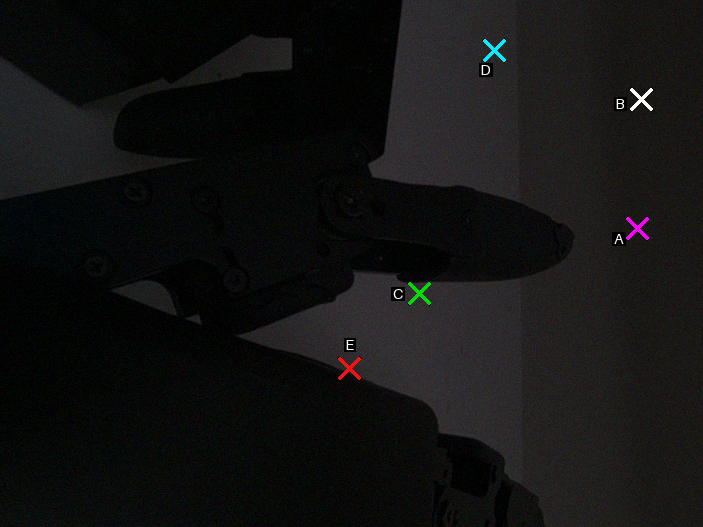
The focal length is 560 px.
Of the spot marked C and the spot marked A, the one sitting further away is the spot marked A.
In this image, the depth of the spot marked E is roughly 27.9 centimetres.
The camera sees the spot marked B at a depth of 64.8 centimetres.
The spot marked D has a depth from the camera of 49.3 centimetres.
